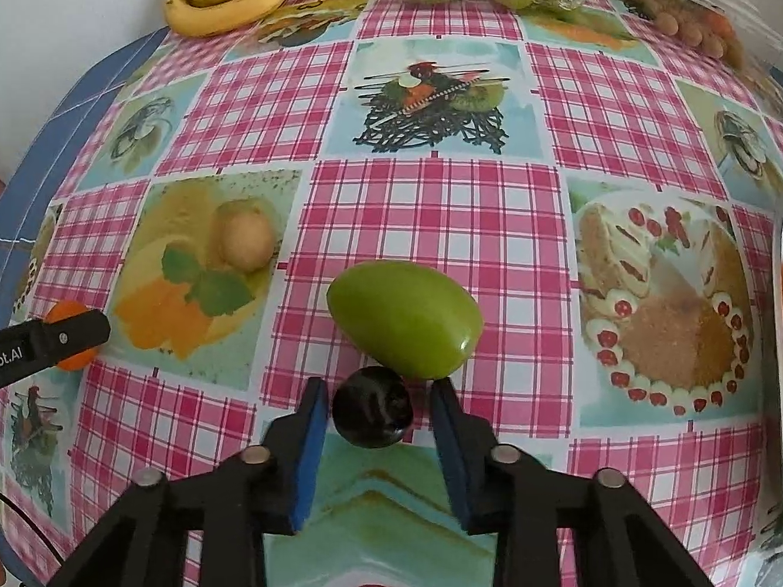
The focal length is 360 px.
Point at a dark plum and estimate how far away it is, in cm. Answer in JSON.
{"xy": [374, 406], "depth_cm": 11.0}
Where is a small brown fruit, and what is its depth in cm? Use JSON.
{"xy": [244, 241], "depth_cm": 14.5}
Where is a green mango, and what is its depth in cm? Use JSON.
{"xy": [403, 318], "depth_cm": 10.8}
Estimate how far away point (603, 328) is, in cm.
12.3
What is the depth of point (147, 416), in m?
0.142
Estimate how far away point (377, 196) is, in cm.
16.3
